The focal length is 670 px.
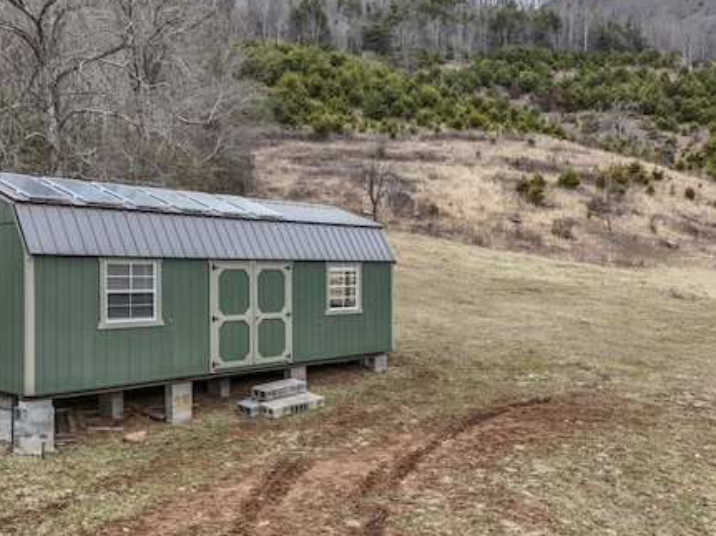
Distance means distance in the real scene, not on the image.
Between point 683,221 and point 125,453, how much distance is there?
34.2 metres

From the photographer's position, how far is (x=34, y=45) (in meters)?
16.4

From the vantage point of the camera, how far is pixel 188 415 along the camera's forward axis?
958 centimetres

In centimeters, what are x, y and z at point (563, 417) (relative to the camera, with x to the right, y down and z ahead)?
(322, 235, 1075)

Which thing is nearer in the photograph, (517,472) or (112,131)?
(517,472)

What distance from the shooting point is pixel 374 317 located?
44.3ft

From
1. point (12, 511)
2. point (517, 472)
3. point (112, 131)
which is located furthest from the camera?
point (112, 131)

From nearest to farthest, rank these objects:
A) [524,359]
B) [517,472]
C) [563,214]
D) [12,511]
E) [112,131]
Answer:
[12,511] → [517,472] → [524,359] → [112,131] → [563,214]

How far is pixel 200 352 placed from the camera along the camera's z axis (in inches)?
389

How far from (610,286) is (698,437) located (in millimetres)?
15944

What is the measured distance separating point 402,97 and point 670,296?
3188 centimetres

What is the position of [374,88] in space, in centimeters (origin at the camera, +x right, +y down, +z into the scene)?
(124, -1398, 5269)

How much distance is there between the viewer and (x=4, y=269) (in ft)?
26.9

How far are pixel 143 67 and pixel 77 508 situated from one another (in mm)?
18361

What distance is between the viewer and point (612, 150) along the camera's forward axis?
167ft

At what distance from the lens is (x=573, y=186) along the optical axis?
127 feet

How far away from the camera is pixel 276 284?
11.3 metres

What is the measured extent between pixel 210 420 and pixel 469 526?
4.62m

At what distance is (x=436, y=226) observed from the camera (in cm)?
3189

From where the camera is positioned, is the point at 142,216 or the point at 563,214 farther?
the point at 563,214

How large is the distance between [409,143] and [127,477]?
39814 millimetres

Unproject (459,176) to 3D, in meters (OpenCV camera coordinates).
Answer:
(5.68, -5.16, 38.52)

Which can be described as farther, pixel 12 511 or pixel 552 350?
pixel 552 350
